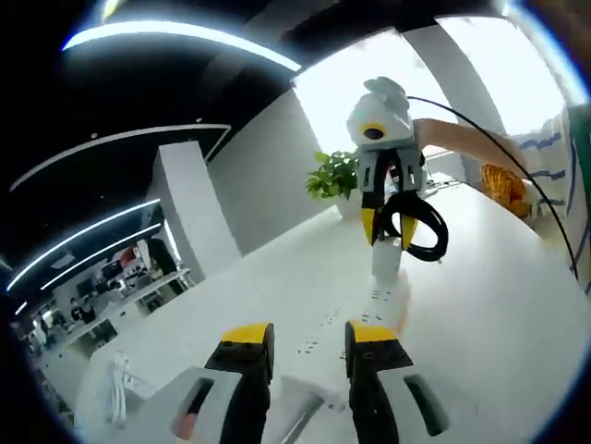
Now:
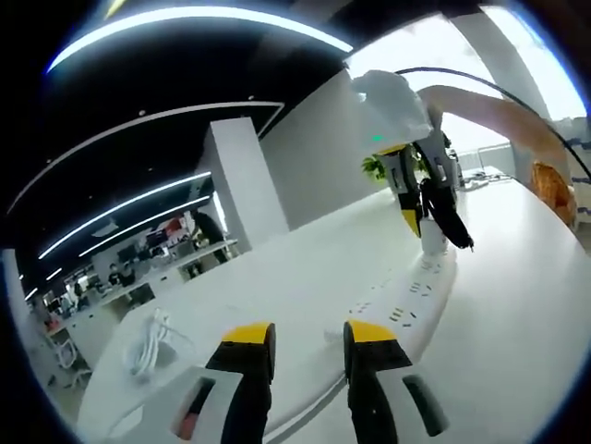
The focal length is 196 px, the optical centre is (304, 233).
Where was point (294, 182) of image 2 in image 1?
[242, 206]
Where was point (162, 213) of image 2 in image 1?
[116, 242]
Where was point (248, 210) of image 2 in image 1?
[198, 237]
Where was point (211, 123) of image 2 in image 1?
[160, 147]
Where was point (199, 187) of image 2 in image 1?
[149, 214]
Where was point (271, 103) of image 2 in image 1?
[218, 125]
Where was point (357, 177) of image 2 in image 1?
[303, 198]
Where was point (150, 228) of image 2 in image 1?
[106, 259]
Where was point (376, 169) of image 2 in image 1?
[320, 189]
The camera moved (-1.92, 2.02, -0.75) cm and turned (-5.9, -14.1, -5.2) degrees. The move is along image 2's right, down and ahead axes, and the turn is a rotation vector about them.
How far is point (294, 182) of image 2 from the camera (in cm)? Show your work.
Match in image 1: (242, 206)
Lens distortion: small
Corrected for the turn = (242, 206) rotated by (5.9, 14.1, 5.2) degrees = (295, 183)
Disparity in x = 295 - 294 = 1 px, too small to triangulate
Estimated depth ≈ 354.2 cm
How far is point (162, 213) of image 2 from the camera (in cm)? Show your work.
Match in image 1: (116, 242)
Lens distortion: too large to triangulate
Estimated depth ≈ 392.5 cm
